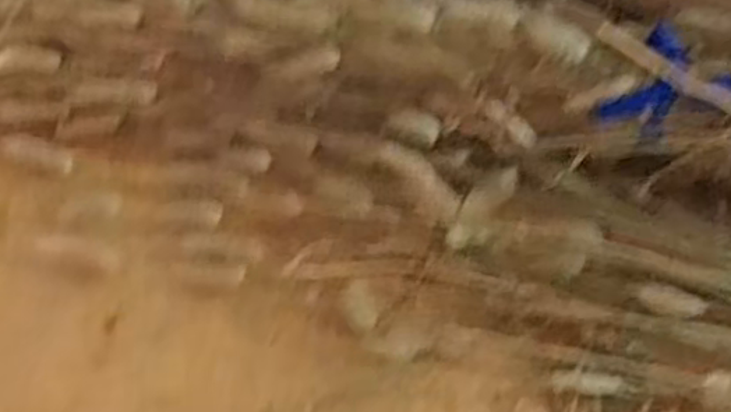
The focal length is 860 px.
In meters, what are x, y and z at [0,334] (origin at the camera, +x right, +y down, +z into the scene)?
(-0.207, 0.073, 0.497)

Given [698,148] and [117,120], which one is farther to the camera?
[117,120]

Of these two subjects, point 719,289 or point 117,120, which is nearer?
point 719,289

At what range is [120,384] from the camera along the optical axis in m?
0.479

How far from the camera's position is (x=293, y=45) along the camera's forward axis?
530mm

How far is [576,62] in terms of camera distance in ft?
1.676

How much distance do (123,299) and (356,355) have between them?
141 millimetres

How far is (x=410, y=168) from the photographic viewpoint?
20.10 inches

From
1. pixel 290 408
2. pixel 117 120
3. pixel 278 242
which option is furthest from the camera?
pixel 117 120

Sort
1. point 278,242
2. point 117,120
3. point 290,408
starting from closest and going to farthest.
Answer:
point 290,408 → point 278,242 → point 117,120

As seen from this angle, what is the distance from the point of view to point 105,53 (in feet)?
1.832

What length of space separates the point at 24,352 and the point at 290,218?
16.7cm

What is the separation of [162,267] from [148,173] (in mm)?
71

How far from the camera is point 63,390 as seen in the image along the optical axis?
475 mm

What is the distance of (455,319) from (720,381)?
0.480 feet

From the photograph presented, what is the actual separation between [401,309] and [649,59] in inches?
8.14

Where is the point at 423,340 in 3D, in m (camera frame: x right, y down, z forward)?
(0.033, 0.075, 0.488)

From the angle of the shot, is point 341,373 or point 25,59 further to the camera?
point 25,59

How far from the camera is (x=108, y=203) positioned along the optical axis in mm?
546

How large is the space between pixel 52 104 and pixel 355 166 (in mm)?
204

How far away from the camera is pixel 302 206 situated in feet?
1.743

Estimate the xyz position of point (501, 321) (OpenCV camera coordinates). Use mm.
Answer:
(78, 66, 495)

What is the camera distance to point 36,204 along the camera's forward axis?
0.547m
